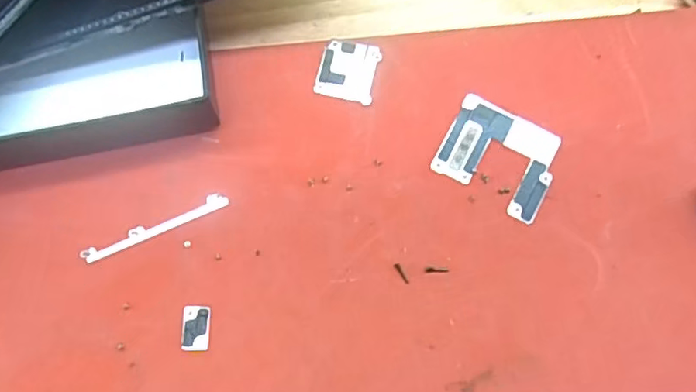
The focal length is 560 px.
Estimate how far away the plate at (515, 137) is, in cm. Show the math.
Edges: (447, 131), (550, 184)
Real size ~ 3.4 cm
Size in the image = sqrt((550 - 447)**2 + (184 - 131)**2) = 116 px
Depth = focal length * real size / size in the image = 560 * 3.4 / 116 = 16.4 cm
